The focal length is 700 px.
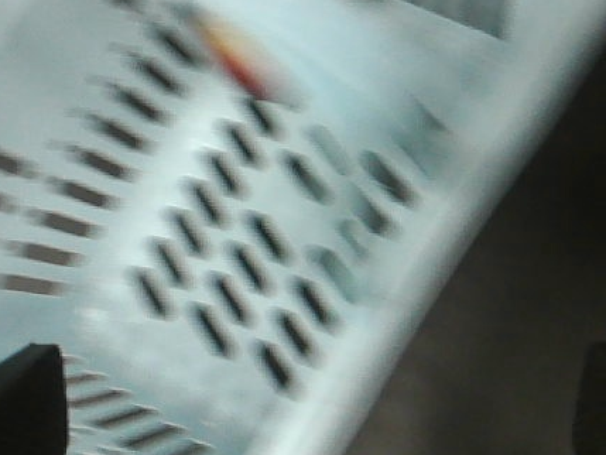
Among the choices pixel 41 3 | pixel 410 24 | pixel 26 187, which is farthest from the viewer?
pixel 410 24

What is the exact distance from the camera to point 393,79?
0.171 meters

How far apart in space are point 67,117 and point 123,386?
136 millimetres

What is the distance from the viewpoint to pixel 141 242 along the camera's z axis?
0.375 meters

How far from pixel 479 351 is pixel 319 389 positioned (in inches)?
5.87

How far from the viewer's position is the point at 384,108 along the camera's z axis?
180 mm

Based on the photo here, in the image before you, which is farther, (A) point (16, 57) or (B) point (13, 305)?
(B) point (13, 305)

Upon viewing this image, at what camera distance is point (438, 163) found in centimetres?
21.2

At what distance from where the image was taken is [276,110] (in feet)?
1.228

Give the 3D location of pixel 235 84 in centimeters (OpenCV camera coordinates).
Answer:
(-3.6, -7.6, 37.1)

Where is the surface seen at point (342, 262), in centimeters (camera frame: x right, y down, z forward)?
(2.0, 1.8, 35.4)

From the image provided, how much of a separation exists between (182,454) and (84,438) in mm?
45

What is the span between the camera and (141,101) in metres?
0.348

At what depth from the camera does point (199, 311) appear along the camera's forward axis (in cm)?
36.5

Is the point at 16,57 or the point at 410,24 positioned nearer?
the point at 16,57

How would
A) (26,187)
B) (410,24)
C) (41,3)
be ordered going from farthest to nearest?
(410,24) → (26,187) → (41,3)

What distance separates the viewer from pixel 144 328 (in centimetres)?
36.7

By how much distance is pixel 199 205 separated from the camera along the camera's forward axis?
376mm

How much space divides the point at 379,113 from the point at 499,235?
18.0 cm

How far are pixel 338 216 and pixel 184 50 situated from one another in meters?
0.113

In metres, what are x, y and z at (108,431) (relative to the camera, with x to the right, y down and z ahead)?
(-0.083, 0.087, 0.305)

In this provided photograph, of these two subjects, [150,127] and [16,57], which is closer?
[16,57]

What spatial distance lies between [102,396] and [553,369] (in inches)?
8.38
